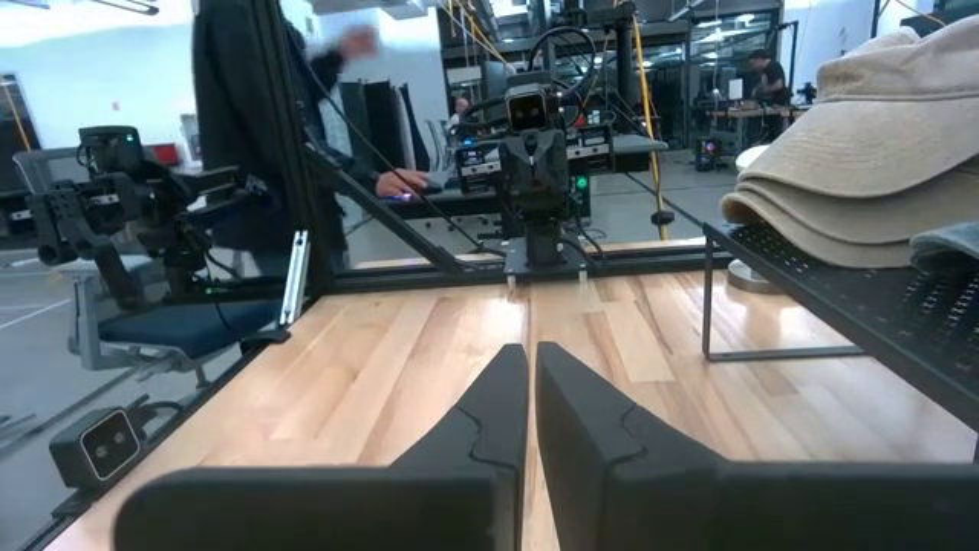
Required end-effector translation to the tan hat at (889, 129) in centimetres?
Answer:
26 cm to the right / 4 cm up / 24 cm forward.
